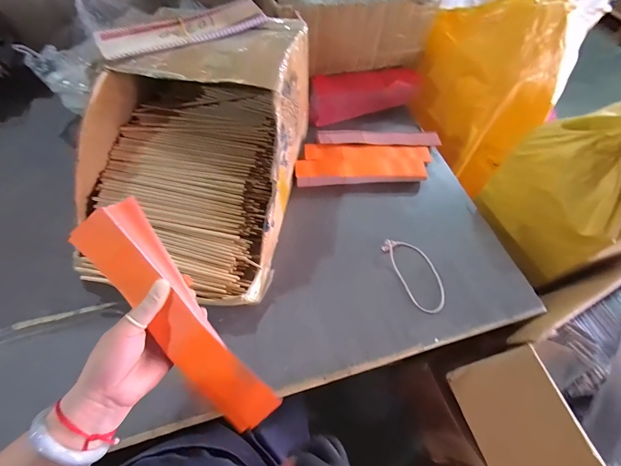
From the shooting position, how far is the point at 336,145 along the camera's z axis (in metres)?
0.647

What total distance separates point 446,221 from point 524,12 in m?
0.510

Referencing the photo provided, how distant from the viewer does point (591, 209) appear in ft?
1.681

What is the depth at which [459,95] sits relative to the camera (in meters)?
0.790

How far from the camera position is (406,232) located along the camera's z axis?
0.586 m

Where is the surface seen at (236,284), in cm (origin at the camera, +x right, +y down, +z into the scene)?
(-11.8, 8.3, 46.4)

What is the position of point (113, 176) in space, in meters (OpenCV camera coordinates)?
(-0.334, -0.095, 0.489)

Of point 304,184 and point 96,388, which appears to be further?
point 304,184

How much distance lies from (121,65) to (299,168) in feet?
1.116

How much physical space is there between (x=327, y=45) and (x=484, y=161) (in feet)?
2.081

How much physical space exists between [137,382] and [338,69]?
74.6 cm

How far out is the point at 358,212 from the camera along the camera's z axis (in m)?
0.592

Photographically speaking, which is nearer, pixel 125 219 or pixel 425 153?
pixel 125 219

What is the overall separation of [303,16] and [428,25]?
302mm

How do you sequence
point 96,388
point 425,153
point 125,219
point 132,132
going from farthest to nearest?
point 425,153
point 132,132
point 125,219
point 96,388

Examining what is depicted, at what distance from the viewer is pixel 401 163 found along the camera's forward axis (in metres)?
0.620

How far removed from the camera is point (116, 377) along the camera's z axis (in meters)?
0.268

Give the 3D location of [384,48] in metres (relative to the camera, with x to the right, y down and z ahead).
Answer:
(0.182, -0.454, 0.711)

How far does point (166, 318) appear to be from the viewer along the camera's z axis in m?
0.303

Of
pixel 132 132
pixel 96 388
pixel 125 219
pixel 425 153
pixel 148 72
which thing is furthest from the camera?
pixel 425 153

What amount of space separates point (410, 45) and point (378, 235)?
50.3 centimetres

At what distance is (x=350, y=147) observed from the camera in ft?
2.124

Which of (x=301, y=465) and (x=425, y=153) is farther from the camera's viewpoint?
(x=425, y=153)
